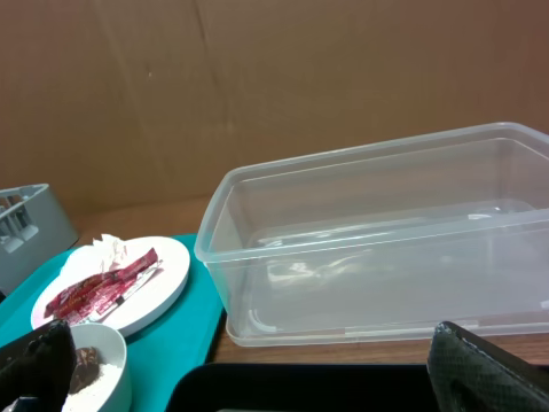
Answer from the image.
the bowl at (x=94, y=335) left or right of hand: left
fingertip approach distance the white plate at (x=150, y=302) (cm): 25.0
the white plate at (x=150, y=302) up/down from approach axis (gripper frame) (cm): 19.3 down
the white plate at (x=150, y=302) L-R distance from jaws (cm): 10.9 to the left
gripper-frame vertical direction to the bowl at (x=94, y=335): down
